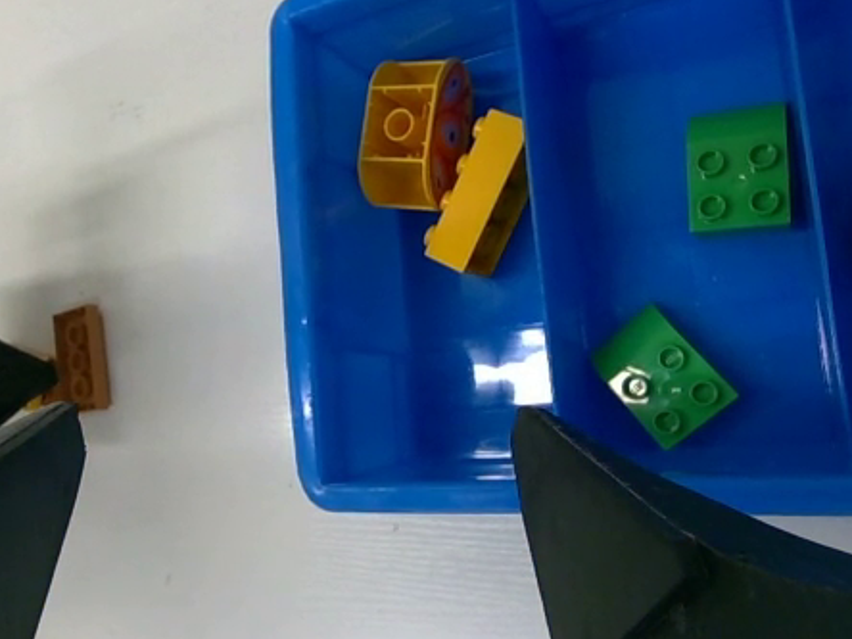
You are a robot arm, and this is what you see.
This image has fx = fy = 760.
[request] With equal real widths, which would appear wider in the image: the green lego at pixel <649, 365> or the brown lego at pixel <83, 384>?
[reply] The green lego.
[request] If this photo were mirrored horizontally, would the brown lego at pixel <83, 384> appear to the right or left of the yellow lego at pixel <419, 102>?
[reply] Right.
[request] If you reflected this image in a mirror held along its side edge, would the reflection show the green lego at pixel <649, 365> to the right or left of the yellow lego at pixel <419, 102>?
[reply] Left.
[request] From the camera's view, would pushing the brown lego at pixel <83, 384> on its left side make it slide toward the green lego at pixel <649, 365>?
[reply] Yes.
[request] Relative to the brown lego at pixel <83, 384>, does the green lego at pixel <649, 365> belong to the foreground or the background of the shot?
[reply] The foreground.
